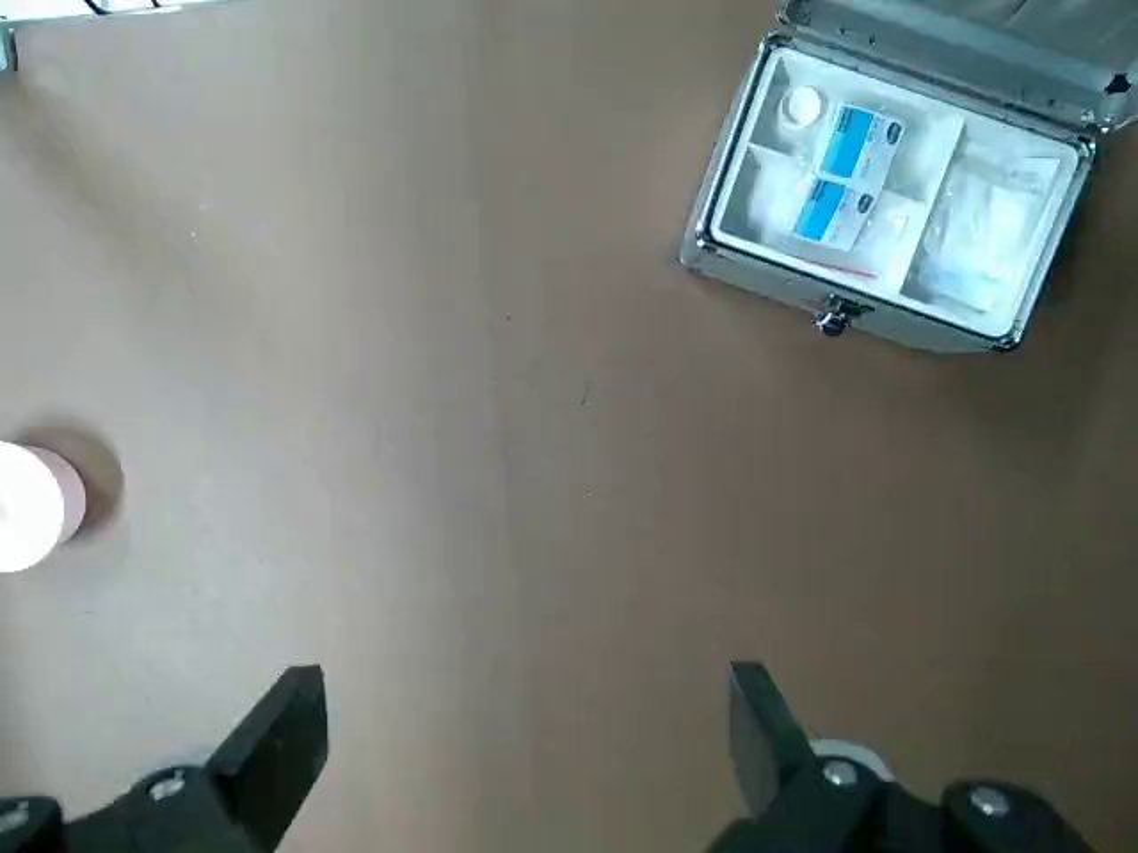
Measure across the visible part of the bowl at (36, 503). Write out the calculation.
Actual size ≈ 10.2 cm
Opposite edges: (43, 448), (43, 558)
Size in pixels = 558 - 448 = 110 px
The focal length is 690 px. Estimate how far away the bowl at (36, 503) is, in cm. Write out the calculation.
Distance = focal length · actual size / size in pixels = 690 · 10.2 / 110 = 64.0 cm
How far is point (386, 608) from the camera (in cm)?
65.1
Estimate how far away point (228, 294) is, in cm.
63.0
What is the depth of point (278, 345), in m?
0.632
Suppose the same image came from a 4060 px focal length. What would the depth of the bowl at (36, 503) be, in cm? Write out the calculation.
Distance = focal length · actual size / size in pixels = 4060 · 10.2 / 110 = 376.5 cm
